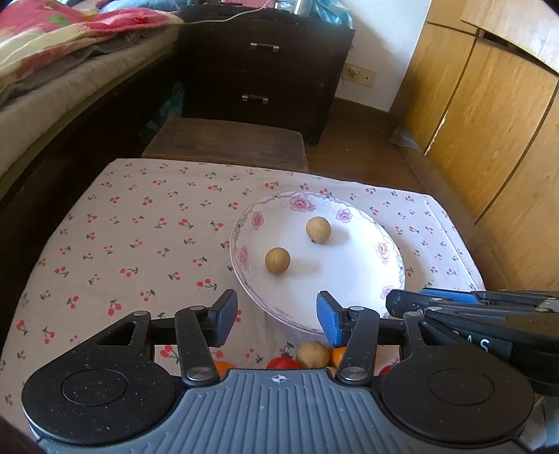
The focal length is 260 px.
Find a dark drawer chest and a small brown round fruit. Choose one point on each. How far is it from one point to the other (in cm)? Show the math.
Dark drawer chest: at (266, 66), depth ≈ 74.7 cm
Small brown round fruit: at (278, 259), depth ≈ 25.3 cm
Gap in the image plane ≈ 59.3 cm
Depth gap = 74.7 - 25.3 = 49.4 cm
Straight-line distance = √(gap in the image plane² + depth gap²) = √(59.3² + 49.4²) = 77.2 cm
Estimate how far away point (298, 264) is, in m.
0.278
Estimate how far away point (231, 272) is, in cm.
26.1
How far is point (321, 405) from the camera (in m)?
0.050
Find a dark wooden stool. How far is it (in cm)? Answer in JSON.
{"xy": [183, 139], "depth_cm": 41.7}
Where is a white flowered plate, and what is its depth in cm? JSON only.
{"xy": [358, 265], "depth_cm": 29.0}
